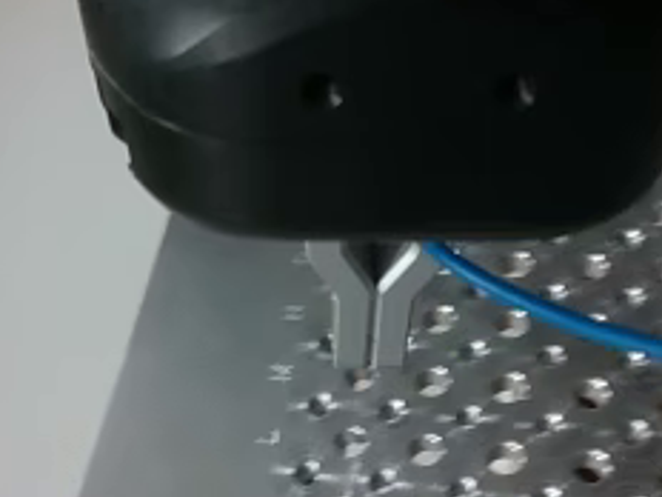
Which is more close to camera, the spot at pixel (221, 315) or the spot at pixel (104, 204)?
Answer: the spot at pixel (221, 315)
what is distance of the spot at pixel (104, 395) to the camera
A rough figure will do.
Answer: 25 centimeters
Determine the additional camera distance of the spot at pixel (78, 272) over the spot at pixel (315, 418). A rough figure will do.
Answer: 5 centimeters
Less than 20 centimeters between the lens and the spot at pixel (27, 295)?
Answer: no
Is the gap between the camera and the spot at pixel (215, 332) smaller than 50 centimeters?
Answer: yes
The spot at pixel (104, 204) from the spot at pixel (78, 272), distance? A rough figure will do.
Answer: 3 centimeters
